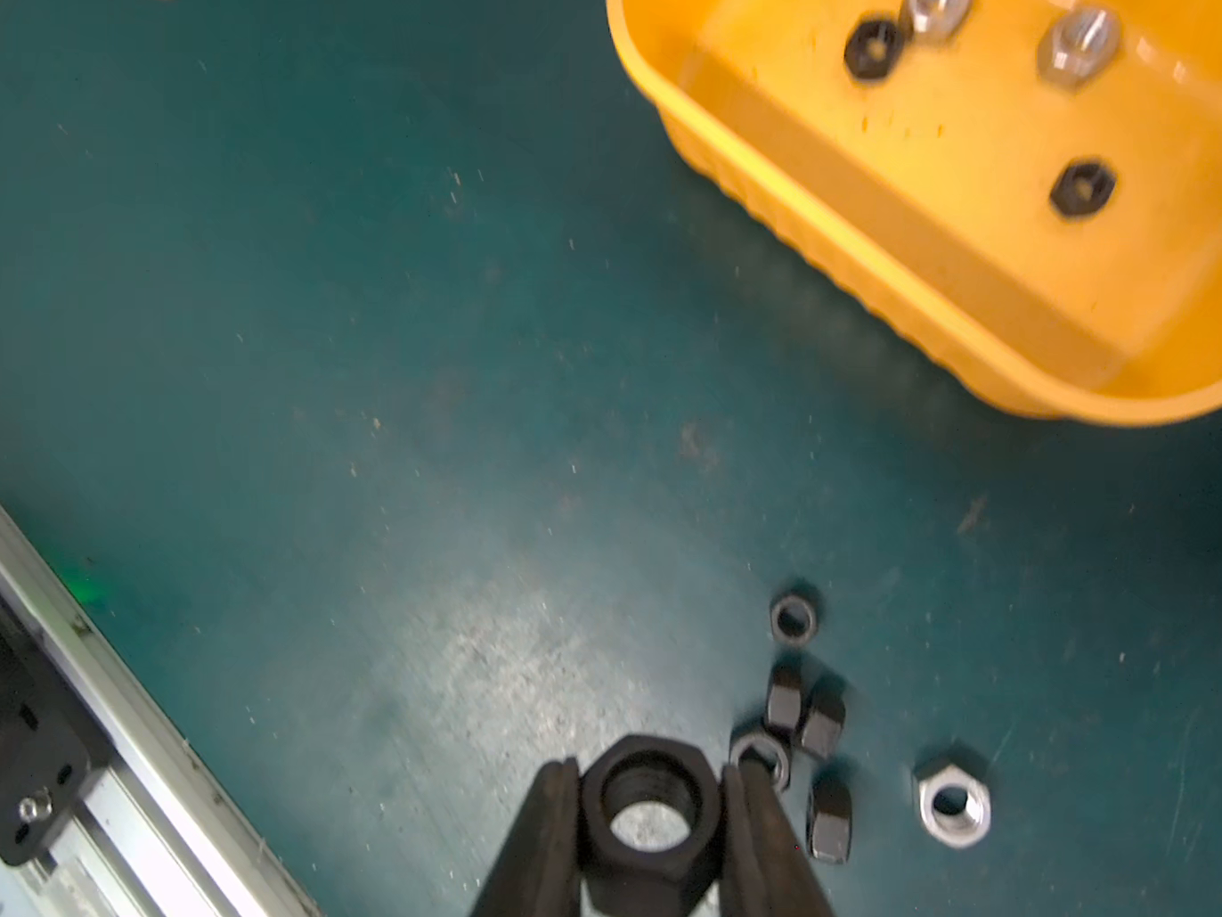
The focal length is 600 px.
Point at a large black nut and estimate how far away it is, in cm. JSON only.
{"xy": [653, 894], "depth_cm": 7.9}
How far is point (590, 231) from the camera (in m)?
0.282
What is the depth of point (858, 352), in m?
0.253
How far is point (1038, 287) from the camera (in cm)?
24.0
